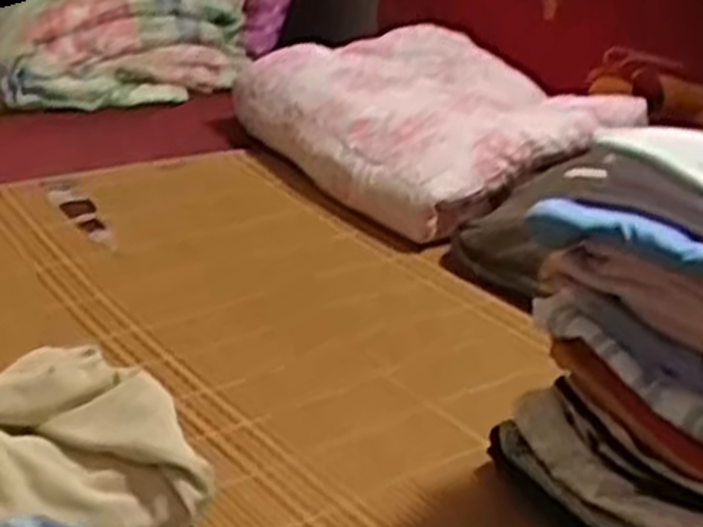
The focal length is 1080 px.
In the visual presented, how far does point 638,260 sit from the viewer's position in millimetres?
711

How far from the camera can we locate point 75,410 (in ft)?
2.610

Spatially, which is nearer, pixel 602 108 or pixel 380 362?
pixel 380 362

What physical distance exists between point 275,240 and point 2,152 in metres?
0.447

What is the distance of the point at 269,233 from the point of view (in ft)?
4.086

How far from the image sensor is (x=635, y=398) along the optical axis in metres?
0.718

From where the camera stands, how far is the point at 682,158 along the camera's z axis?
2.328 ft

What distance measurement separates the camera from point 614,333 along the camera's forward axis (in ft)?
2.437

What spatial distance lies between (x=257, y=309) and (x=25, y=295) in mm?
232

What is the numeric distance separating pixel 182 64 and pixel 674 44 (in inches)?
28.63

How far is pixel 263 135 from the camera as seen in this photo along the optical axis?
1463 mm

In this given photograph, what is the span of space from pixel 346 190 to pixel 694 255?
2.182ft

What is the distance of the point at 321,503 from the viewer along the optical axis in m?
0.776

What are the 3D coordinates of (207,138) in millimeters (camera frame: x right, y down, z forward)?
(-200, -173, 1505)

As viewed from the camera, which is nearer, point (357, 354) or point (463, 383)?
point (463, 383)

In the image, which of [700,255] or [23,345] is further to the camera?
[23,345]

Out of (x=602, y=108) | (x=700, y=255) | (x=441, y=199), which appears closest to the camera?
(x=700, y=255)

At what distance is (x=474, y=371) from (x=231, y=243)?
0.393 meters

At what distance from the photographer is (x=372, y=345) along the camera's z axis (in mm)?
1047

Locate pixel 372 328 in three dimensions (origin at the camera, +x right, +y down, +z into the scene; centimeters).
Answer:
(2.1, 6.5, 107.2)

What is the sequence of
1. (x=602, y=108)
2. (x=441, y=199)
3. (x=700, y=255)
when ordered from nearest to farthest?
1. (x=700, y=255)
2. (x=441, y=199)
3. (x=602, y=108)

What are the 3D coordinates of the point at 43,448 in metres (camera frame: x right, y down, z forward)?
(-0.213, 0.128, 0.751)

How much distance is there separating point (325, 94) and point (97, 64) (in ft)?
1.274
